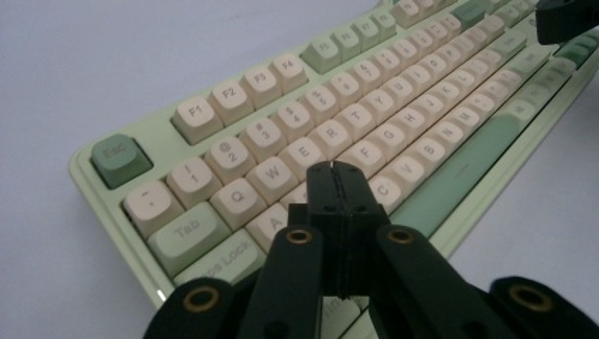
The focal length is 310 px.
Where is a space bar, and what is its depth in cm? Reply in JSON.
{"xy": [431, 202], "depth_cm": 14.1}
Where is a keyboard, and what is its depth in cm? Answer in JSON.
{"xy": [423, 95], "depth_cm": 18.0}
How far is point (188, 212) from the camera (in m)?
0.122
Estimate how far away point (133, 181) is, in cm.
13.0
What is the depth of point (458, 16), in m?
0.225
